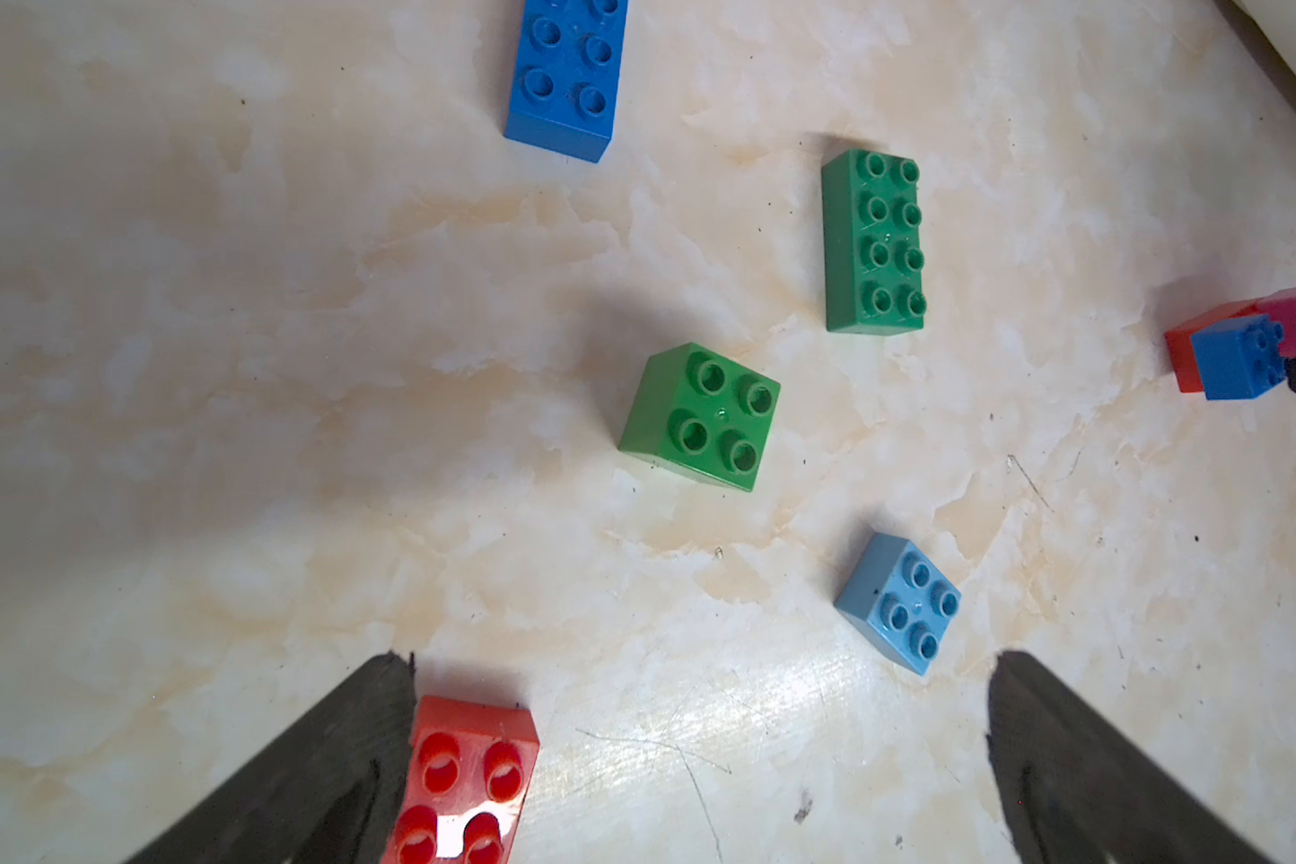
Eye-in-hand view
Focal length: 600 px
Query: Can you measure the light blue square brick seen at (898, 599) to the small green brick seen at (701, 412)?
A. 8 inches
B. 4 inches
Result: B
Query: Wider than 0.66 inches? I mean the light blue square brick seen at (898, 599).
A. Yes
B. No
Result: A
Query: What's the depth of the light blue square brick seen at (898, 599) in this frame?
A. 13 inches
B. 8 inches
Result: B
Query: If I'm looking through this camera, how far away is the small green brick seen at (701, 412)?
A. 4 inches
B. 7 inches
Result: B
